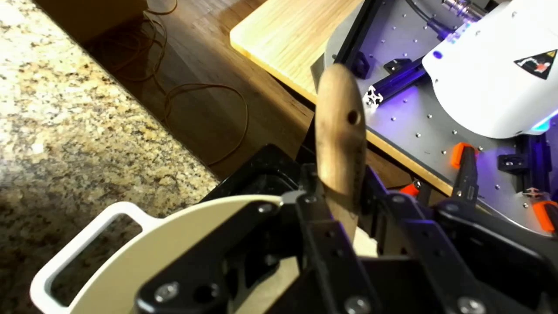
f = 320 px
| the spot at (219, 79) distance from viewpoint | 1.52 m. |
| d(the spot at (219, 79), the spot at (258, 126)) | 0.31 m. |
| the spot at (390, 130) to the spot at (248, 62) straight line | 1.27 m. |
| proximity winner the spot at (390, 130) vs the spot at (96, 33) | The spot at (390, 130). |
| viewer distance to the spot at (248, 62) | 1.59 m. |
